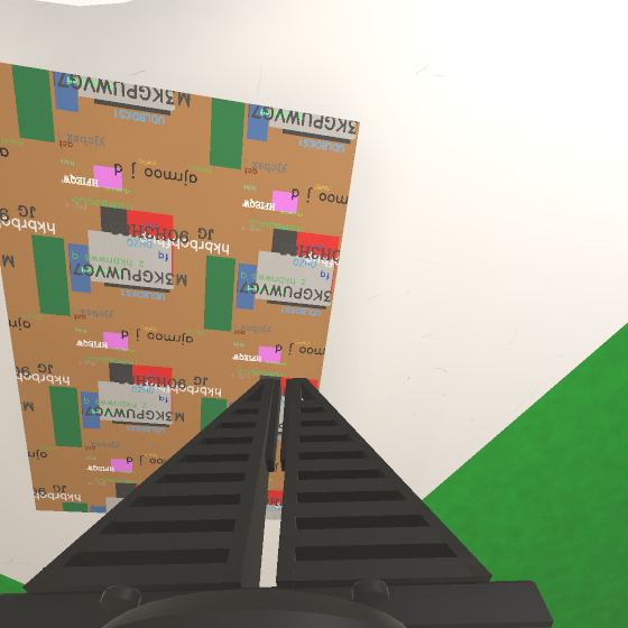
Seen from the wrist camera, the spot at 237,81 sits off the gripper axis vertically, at nine centimetres up.
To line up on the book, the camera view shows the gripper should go up.
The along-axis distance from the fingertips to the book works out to seven centimetres.
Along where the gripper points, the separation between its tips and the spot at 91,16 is twelve centimetres.
